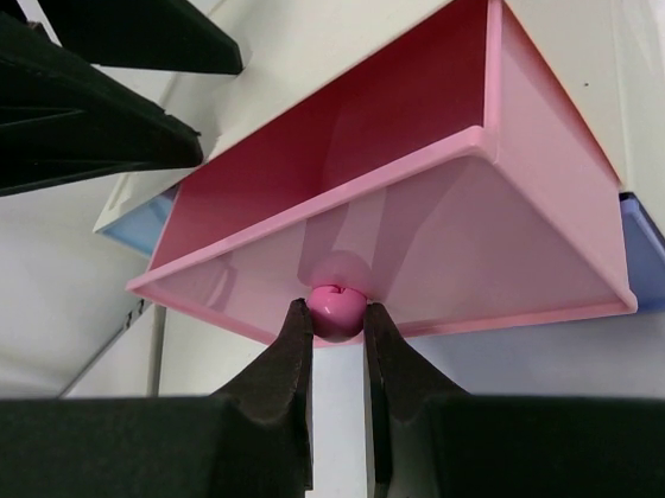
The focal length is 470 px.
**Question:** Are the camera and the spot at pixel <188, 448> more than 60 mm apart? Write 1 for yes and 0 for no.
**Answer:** 0

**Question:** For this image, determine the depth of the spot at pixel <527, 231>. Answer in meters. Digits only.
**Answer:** 0.094

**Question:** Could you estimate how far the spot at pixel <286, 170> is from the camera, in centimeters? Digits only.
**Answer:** 21.5

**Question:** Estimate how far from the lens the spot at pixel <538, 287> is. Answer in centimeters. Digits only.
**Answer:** 11.4

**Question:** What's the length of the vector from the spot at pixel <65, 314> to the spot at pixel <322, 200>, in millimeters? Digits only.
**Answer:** 667

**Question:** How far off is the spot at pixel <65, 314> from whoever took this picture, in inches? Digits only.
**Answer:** 25.7

